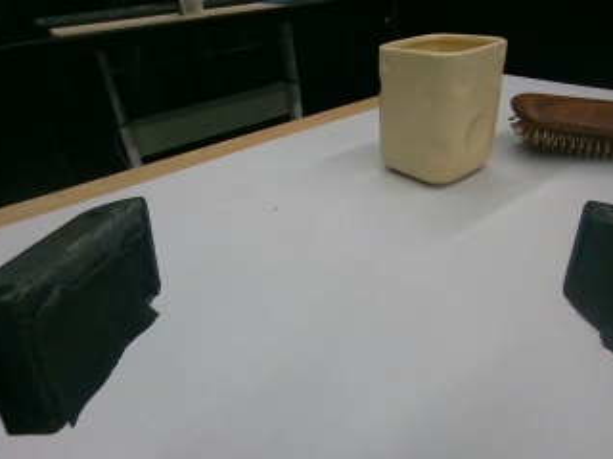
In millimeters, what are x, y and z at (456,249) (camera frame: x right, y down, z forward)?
(104, 14, 280)

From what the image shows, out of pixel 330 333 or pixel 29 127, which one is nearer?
pixel 330 333

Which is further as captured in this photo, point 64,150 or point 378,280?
point 64,150

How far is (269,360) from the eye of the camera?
0.216 metres

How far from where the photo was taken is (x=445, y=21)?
1284 mm

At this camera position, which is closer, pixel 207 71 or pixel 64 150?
pixel 64 150

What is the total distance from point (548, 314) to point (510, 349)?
37 mm

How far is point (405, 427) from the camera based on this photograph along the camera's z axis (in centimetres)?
17.6

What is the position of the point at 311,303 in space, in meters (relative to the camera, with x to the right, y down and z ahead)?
(0.003, 0.044, 0.250)

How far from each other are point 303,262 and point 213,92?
185.9cm

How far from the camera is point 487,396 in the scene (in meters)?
0.183

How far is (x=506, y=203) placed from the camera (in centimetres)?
32.4

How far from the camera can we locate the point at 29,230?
1.194 feet

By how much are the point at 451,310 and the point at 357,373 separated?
2.72 inches

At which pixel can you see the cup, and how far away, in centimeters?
[441, 106], 31.3 centimeters

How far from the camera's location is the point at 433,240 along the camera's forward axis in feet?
0.960

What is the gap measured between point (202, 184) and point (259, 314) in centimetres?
20.6

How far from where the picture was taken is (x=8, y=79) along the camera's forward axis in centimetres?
139.3
